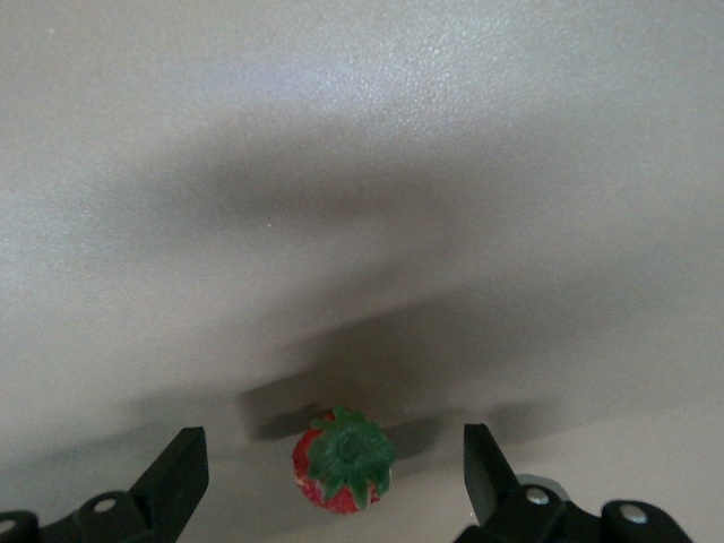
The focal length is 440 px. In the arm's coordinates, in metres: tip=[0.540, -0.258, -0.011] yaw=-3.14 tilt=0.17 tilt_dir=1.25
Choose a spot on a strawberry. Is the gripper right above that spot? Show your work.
Strawberry: at (343, 457)
Spot straight below the gripper: (335, 432)
Gap right in the image: about 0.005 m
Gap up in the image: about 0.007 m (as if seen from straight overhead; perspective puts the point's pixel below the landing spot)
Image right, in the arm's axes = (cos(yaw), sin(yaw)) = (cos(-3.14), sin(-3.14)) = (-1.000, -0.002)
Image up, in the arm's axes = (-sin(yaw), cos(yaw)) = (0.002, -1.000)
Move = gap right * image right + gap up * image up = 0.005 * (-1.000, -0.002) + 0.007 * (0.002, -1.000) = (-0.005, -0.007) m
Goal = tip + move = (0.540, -0.258) + (-0.005, -0.007) = (0.535, -0.265) m
Length of the move = sqrt((-0.005)^2 + (-0.007)^2) = 0.009 m
Lined up (within 0.02 m)? 0.009 < 0.02, so yes
